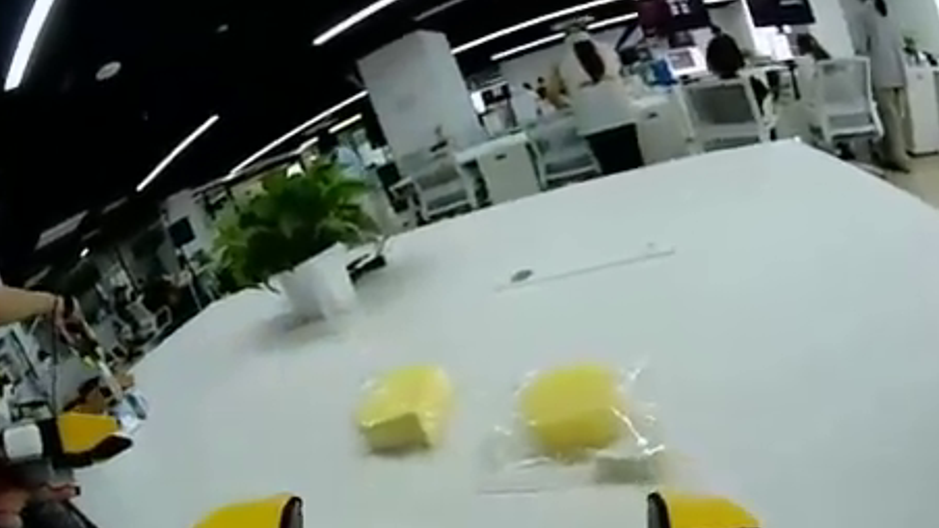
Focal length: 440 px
Input: Give me the width of the bare block, please.
Options: 9 centimeters | 6 centimeters
Output: 9 centimeters
Input: what is distance of the potted plant to the camera
Options: 148 centimeters | 83 centimeters | 47 centimeters | 27 centimeters
Output: 83 centimeters
